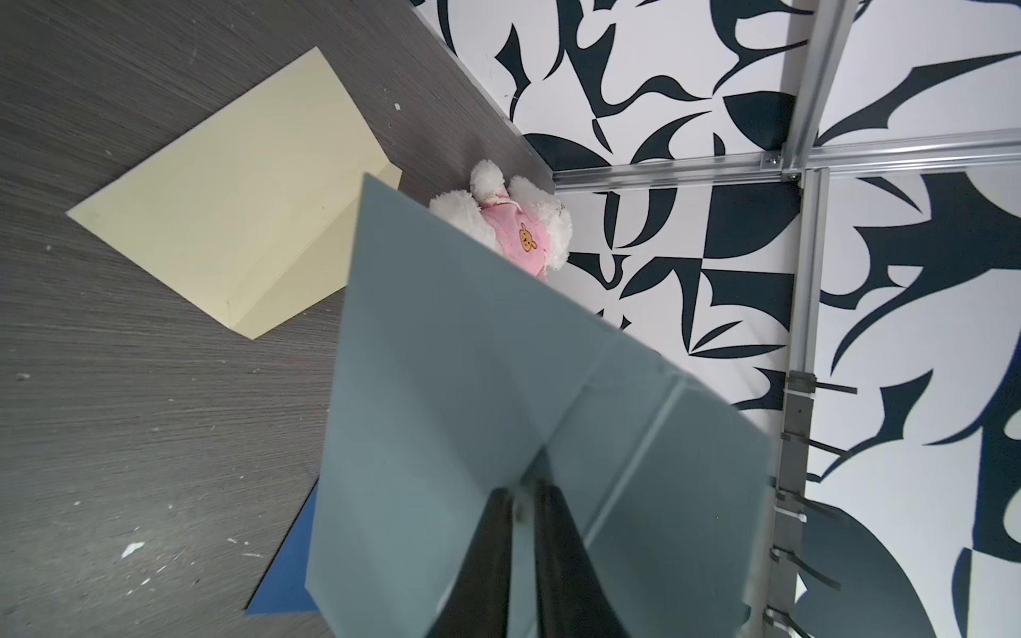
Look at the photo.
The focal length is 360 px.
From the camera's view, is the claim 'the envelope @ (x=232, y=213) is not left of the plush bunny @ (x=519, y=222)' mistaken?
Answer: yes
To bring the camera into contact with one of the envelope @ (x=232, y=213) or the plush bunny @ (x=519, y=222), which needs more travel?
Answer: the plush bunny
A laser rangefinder at the camera fires one pulse that strikes both the plush bunny @ (x=519, y=222) and the envelope @ (x=232, y=213). Does the reflection off the plush bunny @ (x=519, y=222) come back earlier?
Answer: no
If you cropped inward from the right edge of this photo, which would be cut off first, the envelope @ (x=232, y=213) or the plush bunny @ (x=519, y=222)?
Answer: the plush bunny
